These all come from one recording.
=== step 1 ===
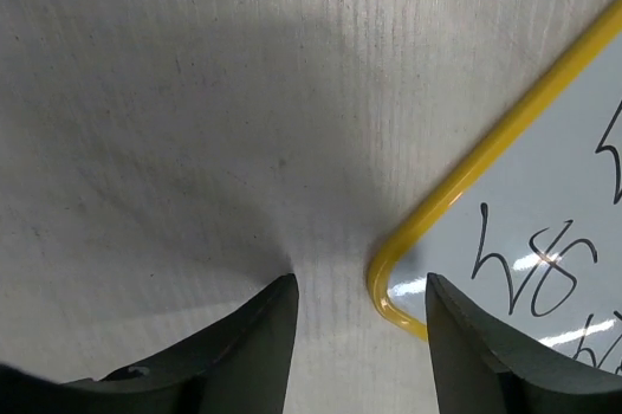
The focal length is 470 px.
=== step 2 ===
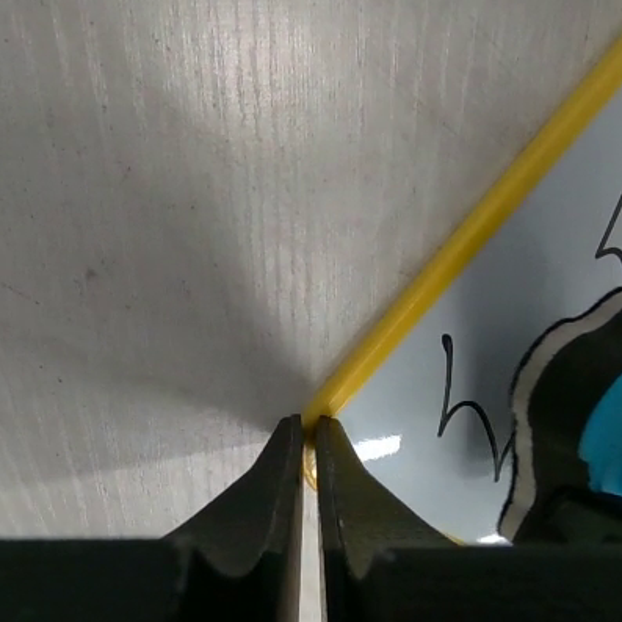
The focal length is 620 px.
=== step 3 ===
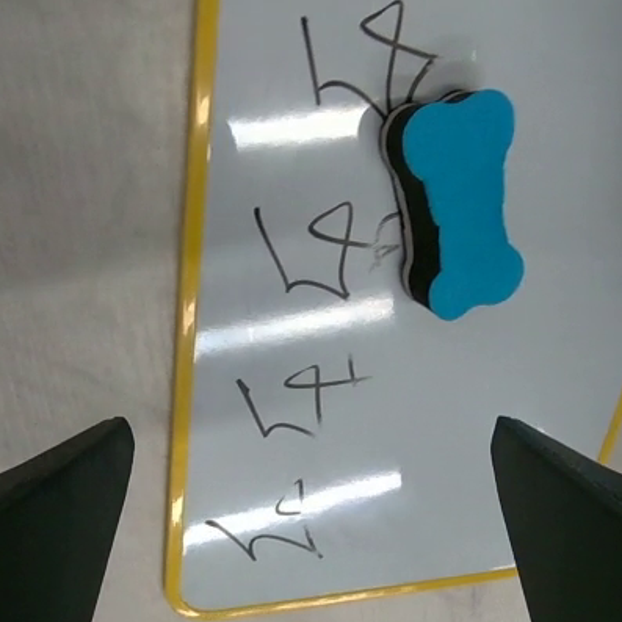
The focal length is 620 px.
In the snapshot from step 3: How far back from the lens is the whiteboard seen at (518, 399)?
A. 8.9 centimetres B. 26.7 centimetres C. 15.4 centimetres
B
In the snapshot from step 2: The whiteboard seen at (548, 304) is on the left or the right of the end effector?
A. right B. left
A
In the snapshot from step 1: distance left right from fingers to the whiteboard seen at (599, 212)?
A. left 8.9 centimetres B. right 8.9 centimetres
B
